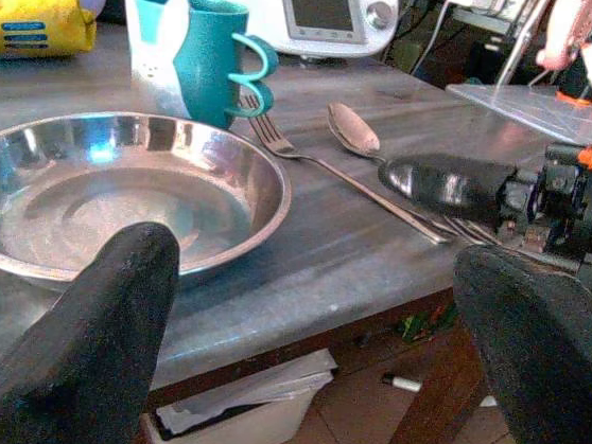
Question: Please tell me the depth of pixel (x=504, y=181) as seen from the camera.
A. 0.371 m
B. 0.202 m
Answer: B

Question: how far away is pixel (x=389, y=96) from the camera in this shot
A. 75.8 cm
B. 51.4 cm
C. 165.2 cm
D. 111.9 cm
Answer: B

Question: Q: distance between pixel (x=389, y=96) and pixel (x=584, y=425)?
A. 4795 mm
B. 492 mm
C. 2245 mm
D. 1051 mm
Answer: B

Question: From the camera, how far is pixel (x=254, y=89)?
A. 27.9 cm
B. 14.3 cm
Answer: A

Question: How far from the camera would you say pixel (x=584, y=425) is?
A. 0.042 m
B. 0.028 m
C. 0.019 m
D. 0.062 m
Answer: D

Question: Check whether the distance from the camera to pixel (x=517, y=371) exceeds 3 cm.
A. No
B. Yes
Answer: B

